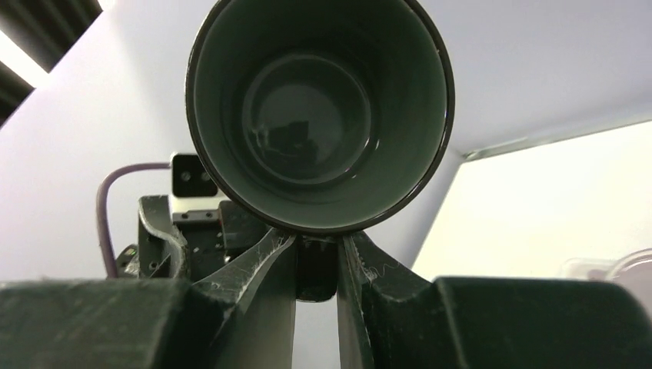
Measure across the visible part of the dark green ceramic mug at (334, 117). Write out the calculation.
Real size ~ 8.9 cm
Opposite edges: (187, 117), (452, 117)
Size in the image = 452 - 187 = 265 px
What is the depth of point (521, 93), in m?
0.66
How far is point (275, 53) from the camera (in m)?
0.14
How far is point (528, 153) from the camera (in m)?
0.73
